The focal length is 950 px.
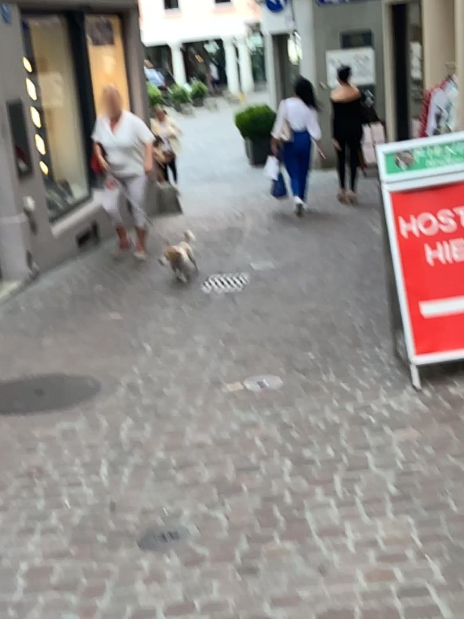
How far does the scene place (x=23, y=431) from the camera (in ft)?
14.9

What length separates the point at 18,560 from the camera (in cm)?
322

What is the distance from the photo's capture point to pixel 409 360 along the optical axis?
186 inches

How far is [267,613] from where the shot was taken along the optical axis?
2.72 meters

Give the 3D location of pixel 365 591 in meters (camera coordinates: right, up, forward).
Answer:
(0.39, -0.83, 2.77)

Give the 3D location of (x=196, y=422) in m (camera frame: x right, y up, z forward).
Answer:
(-0.17, -0.53, 4.42)

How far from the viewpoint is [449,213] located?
471 cm

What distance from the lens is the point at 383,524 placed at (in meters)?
3.17

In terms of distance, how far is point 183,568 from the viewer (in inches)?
120

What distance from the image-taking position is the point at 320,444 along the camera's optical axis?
398cm

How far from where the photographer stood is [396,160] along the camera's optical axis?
4.80 meters

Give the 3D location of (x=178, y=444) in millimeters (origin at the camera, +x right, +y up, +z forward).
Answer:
(-235, -597, 4162)
